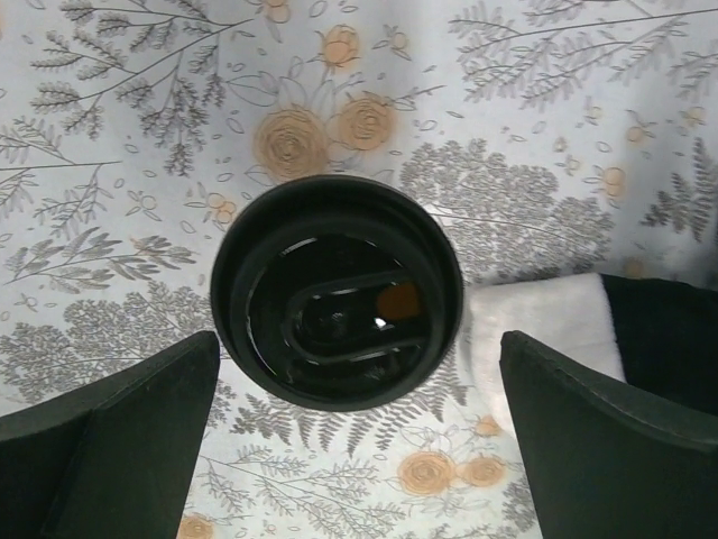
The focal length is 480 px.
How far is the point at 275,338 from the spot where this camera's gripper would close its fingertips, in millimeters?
31

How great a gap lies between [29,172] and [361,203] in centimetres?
21.1

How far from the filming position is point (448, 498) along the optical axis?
345 millimetres

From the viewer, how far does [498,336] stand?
271mm

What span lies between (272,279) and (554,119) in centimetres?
18.7

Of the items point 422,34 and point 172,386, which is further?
point 422,34

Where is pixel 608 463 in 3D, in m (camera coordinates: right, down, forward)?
(0.044, 0.034, 0.083)

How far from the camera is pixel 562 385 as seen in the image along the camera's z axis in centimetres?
10.2

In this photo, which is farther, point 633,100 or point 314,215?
point 633,100

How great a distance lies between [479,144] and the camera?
26.0cm

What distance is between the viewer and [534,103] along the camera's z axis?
253 millimetres

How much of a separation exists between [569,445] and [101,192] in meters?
0.260

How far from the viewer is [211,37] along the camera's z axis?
0.240 meters

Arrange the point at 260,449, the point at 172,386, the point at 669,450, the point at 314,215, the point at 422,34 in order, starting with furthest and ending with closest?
the point at 260,449, the point at 422,34, the point at 314,215, the point at 172,386, the point at 669,450

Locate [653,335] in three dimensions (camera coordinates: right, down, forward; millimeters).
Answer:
(150, 33, 241)

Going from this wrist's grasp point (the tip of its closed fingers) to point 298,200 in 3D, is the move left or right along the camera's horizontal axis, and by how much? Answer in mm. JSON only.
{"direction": "left", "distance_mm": 20}

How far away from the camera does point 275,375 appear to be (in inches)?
6.54

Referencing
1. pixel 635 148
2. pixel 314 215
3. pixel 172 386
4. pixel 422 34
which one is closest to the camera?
pixel 172 386

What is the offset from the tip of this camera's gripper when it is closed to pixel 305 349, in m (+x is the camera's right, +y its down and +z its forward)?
(-0.019, 0.006, 0.011)

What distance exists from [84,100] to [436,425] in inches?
11.10

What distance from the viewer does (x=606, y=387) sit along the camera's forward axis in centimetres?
9.6

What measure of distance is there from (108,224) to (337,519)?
255mm

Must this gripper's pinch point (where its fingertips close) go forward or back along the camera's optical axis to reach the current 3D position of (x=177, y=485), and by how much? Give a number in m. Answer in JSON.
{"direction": "back", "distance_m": 0.031}

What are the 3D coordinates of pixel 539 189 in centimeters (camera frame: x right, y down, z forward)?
(10.1, -4.5, 26.9)

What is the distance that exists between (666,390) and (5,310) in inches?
14.40

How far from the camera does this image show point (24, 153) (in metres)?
0.257

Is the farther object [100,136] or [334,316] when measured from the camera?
[100,136]
